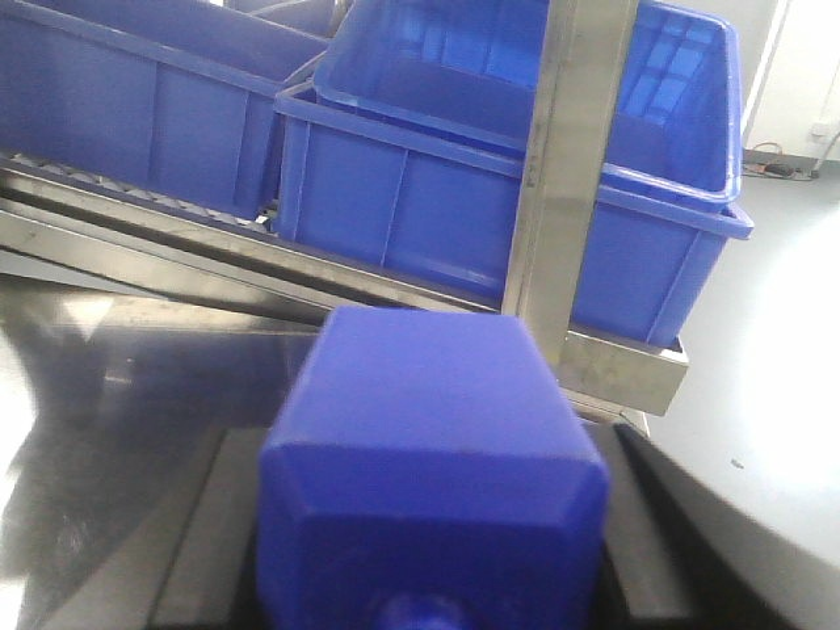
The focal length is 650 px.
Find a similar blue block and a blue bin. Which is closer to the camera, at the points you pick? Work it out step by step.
Similar blue block: at (433, 473), depth ~ 7.3 cm
Blue bin: at (150, 95), depth ~ 70.6 cm
Compare the depths: 7.3 < 70.6
Answer: similar blue block
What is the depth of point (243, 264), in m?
0.689
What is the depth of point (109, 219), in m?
0.698
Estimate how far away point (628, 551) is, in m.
0.080
